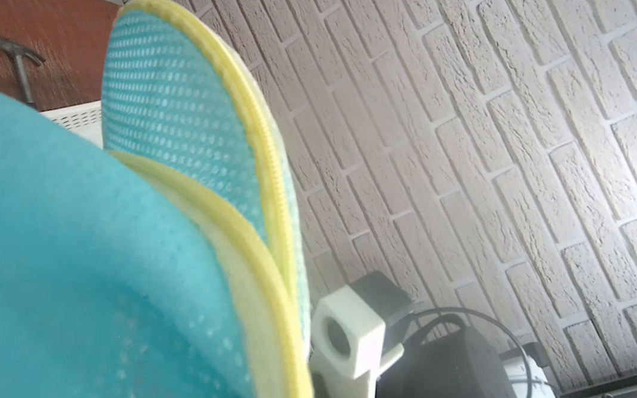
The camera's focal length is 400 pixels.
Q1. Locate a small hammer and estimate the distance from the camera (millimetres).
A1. column 21, row 65, 492 millimeters

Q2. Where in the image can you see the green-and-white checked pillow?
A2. green-and-white checked pillow not visible

